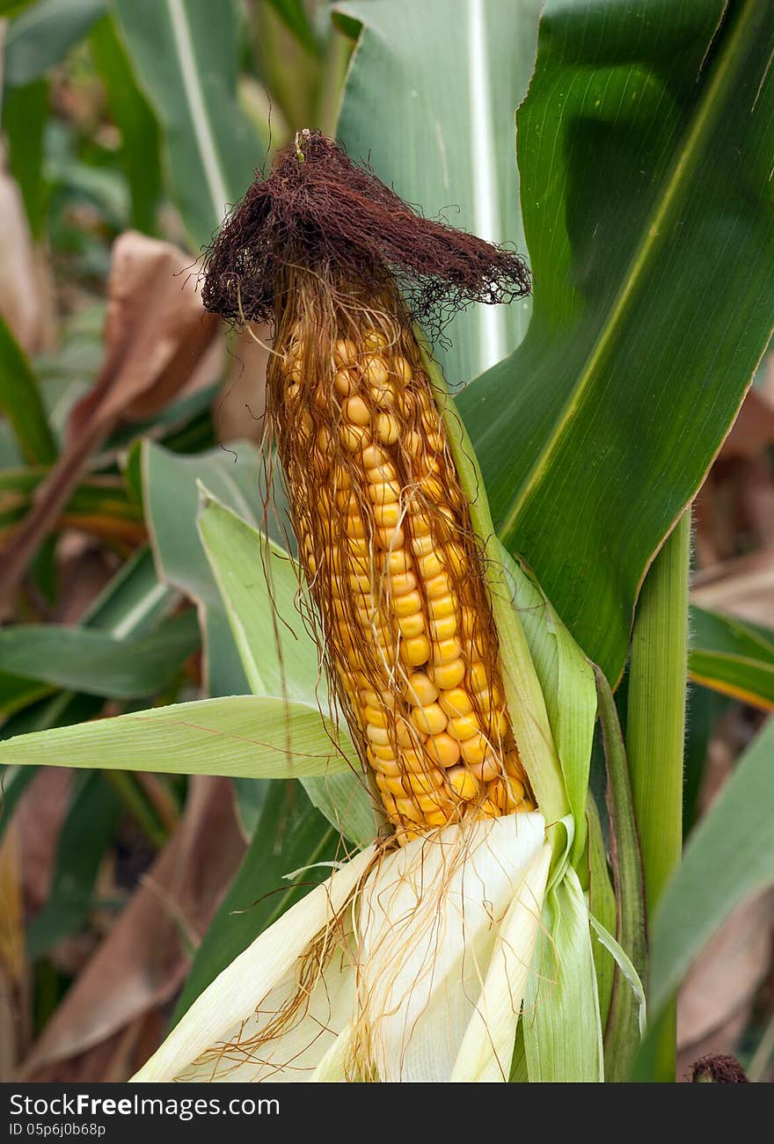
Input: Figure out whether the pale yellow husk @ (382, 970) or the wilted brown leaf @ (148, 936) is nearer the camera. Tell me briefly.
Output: The pale yellow husk.
